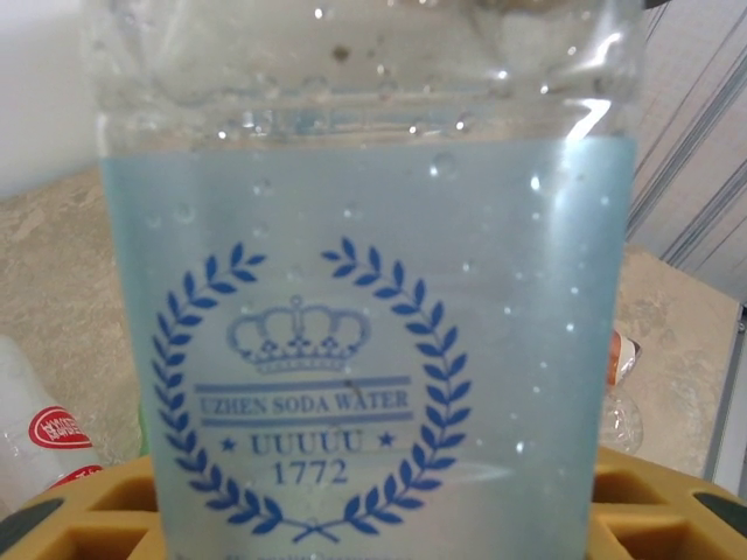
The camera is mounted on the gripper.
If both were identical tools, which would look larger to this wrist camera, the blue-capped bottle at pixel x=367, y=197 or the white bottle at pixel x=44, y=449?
the blue-capped bottle

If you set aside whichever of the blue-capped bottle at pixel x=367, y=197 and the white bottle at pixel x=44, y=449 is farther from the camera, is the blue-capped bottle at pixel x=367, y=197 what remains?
yes

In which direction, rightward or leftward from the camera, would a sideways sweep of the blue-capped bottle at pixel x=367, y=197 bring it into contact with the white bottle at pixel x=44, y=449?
leftward

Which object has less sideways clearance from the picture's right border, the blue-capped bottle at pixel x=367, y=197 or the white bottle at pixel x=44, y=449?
the blue-capped bottle

